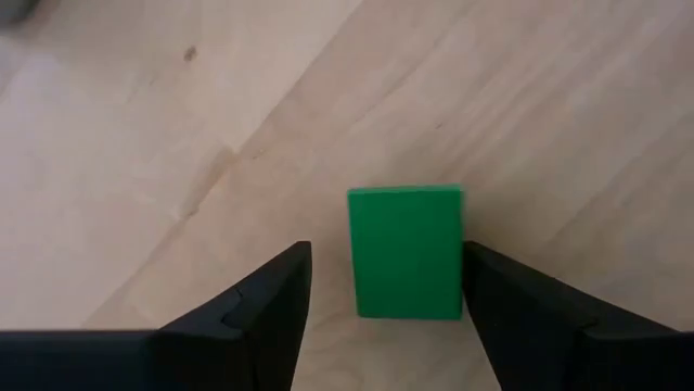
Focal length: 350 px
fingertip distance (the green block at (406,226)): 2 centimetres
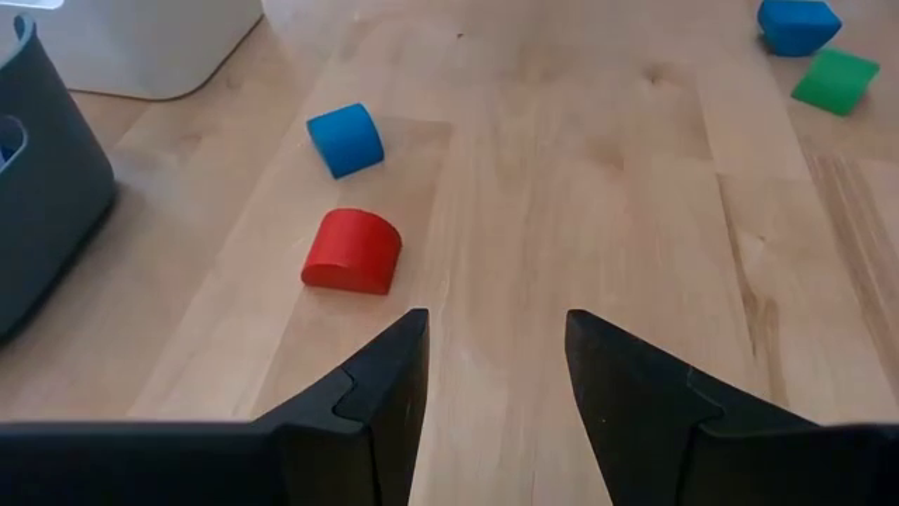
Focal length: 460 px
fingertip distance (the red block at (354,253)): 10 centimetres
